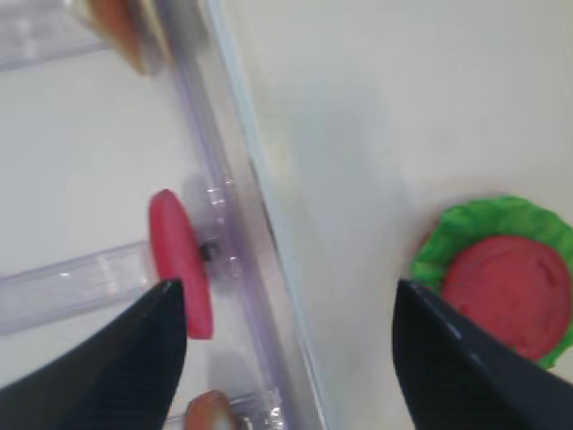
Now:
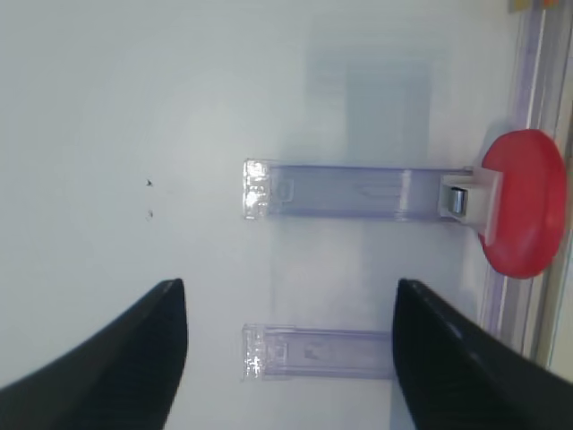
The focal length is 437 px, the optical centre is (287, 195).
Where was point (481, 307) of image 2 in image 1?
[248, 359]
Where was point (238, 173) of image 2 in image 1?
out of view
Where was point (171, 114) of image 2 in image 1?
out of view
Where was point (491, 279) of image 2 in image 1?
[247, 327]
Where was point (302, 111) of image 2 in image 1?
out of view
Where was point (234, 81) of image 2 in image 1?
out of view
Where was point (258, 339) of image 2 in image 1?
out of view
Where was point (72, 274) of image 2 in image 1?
out of view
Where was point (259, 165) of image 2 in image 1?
out of view
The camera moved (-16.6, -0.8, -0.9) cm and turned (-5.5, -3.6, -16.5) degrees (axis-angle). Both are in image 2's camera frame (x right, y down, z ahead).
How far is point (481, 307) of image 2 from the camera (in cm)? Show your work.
Match in image 1: (248, 359)
Lens distortion: small
With the camera's turn undone = (248, 359) rotated by (5.5, 3.6, 16.5) degrees = (238, 299)
Disparity in x = 238 - 481 = -243 px
Pixels from centre = 238 - 287 = -49 px
Depth = (focal length * move right - pixels from centre * move ahead) / disparity = (437 * (-16.6) - (-49) * (-0.9)) / (-243) = (-7254.2 - 44.1) / (-243) = -7298.3 / (-243) = 30.0 cm
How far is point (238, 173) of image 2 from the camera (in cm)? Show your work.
Match in image 1: out of view, so can't triangulate
Estimated depth ≈ 28.8 cm
